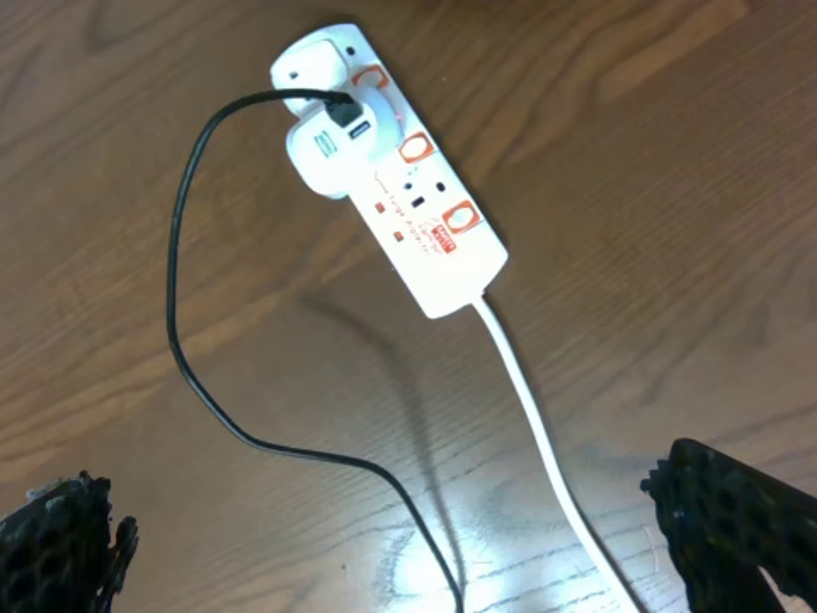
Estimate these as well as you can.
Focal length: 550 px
How far ahead, along the approach direction, is the white adapter at (365, 155) from the gripper fingers?
(A) 268 mm
(B) 157 mm
-> A
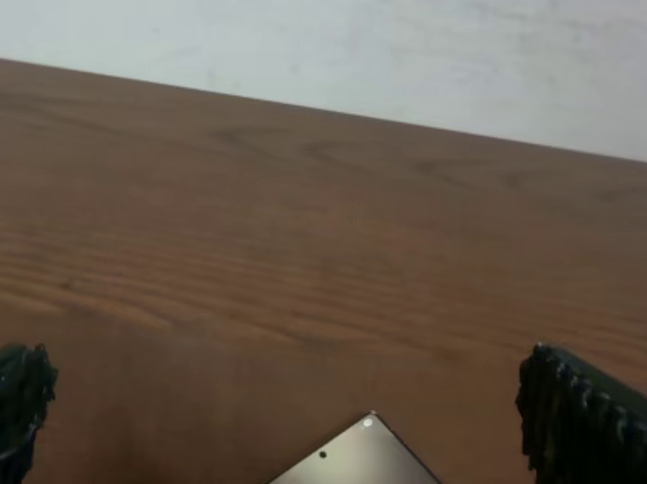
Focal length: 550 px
How far ahead, along the approach direction, is the phone at (362, 458) from the gripper fingers?
(A) 20 mm
(B) 34 mm
(C) 101 mm
(D) 58 mm
-> C
